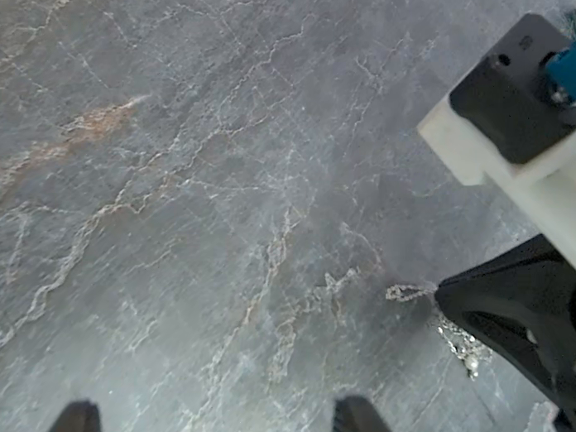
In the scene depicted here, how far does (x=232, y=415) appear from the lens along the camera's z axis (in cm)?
22.7

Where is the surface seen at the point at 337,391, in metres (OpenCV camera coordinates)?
(0.018, 0.067, 0.258)

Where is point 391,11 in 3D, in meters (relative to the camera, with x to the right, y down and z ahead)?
(0.060, -0.114, 0.327)

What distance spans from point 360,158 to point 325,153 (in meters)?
0.02

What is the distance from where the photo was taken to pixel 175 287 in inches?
8.71

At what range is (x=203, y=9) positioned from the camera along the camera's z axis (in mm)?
250

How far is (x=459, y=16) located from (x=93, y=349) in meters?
0.29

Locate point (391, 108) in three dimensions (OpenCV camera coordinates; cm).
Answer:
(5.5, -5.7, 31.1)

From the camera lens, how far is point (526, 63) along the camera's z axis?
0.17 meters

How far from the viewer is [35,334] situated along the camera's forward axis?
189 mm

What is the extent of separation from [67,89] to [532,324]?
186 millimetres

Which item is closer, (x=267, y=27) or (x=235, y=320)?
(x=235, y=320)

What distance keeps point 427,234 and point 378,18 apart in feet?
0.38

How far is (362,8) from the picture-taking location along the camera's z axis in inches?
12.32

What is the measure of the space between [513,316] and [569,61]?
0.307 ft

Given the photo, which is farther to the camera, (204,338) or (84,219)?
(204,338)

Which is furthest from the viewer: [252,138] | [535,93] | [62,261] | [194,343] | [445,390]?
[445,390]

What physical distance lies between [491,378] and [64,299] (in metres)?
0.22

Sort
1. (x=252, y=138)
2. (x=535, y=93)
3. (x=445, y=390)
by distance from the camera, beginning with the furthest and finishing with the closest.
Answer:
(x=445, y=390), (x=252, y=138), (x=535, y=93)

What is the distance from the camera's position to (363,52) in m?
0.31

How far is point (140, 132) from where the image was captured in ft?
0.73

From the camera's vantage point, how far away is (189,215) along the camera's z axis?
23.0cm
